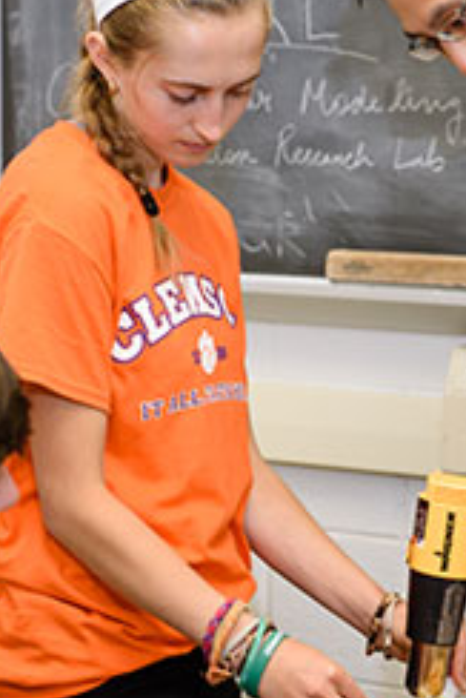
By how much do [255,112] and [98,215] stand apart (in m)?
1.22

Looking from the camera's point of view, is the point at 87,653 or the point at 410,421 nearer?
the point at 87,653

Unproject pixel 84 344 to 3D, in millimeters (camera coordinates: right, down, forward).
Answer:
(-152, -5, 1865)

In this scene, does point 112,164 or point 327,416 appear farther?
point 327,416

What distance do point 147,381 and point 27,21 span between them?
4.90 ft

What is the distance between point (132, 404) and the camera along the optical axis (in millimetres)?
1940

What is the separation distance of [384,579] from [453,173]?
69 centimetres

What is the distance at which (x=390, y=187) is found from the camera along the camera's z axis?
9.83ft

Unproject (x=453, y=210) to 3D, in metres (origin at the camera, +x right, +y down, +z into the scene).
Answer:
(0.36, -0.23, 2.94)

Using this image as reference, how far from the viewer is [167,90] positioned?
196 centimetres

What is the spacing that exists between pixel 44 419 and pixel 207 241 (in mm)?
352

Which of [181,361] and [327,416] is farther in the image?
[327,416]

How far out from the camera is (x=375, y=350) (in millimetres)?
3039

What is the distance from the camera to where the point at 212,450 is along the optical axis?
202cm

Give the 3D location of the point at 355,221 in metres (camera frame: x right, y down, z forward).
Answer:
(0.21, -0.21, 3.03)

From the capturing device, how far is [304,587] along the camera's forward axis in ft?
7.23

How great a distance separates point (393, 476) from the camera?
303 cm

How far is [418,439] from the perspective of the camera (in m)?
2.96

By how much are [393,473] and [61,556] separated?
1.14 meters

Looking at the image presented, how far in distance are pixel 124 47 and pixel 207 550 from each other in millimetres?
562

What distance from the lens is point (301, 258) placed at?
308 centimetres
